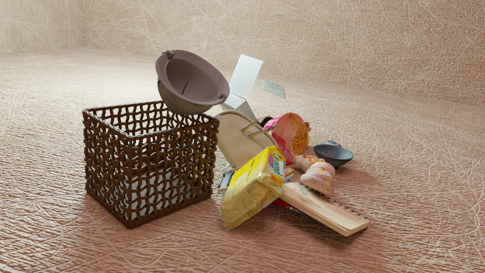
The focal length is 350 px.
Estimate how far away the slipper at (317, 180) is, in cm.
97.0
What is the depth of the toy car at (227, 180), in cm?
96.9
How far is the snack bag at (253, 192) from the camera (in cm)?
86.1
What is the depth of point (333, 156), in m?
1.179
